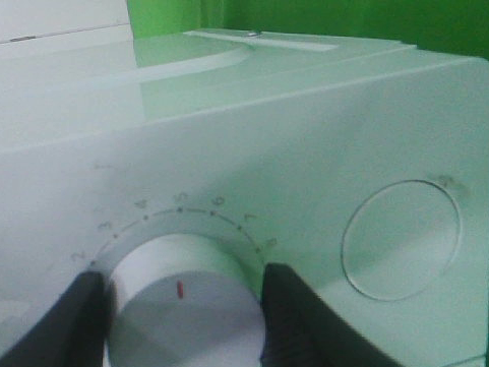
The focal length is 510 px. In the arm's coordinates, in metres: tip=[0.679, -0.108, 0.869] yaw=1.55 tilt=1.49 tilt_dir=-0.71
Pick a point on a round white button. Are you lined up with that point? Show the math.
Round white button: at (402, 238)
Where the gripper would land, going straight down: (176, 308)
Gap right in the picture ≈ -0.012 m, after correcting for the viewing angle (in raw pixels, the point is right of the landing spot)
Gap up in the picture ≈ -0.007 m, after correcting for the viewing angle (in raw pixels, the point is above the landing spot)
Picture right, in the arm's axes = (cos(yaw), sin(yaw)) = (cos(1.55), sin(1.55)) = (0.021, 1.000)
Picture up, in the arm's axes = (-sin(yaw), cos(yaw)) = (-1.000, 0.021)
Move = gap right × picture right + gap up × picture up = -0.012 × (0.021, 1.000) + (-0.007) × (-1.000, 0.021) = (0.007, -0.012) m
Target = tip + move = (0.679, -0.108) + (0.007, -0.012) = (0.686, -0.120) m
Distance to move = √(0.007² + (-0.012)²) = 0.014 m
Lined up (within 0.02 m)? 0.014 < 0.02, so yes
